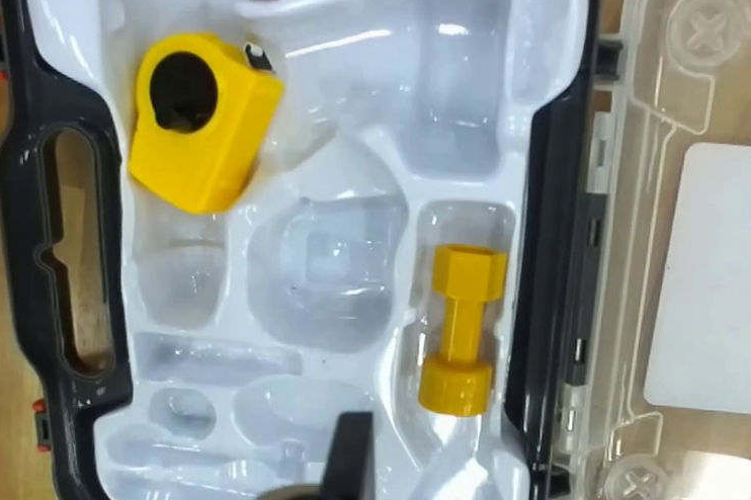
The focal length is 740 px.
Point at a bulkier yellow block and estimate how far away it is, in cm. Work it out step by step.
Pixel: (203, 98)
Edges: (163, 198), (226, 43)
Apparent span = √((226 - 163)² + (198 - 43)²) = 167 px
Actual span ≈ 6.3 cm
Distance = focal length × actual span / apparent span = 740 × 6.3 / 167 = 27.9 cm
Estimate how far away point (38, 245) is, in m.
0.303
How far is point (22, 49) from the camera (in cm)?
27.9
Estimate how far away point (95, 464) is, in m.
0.330
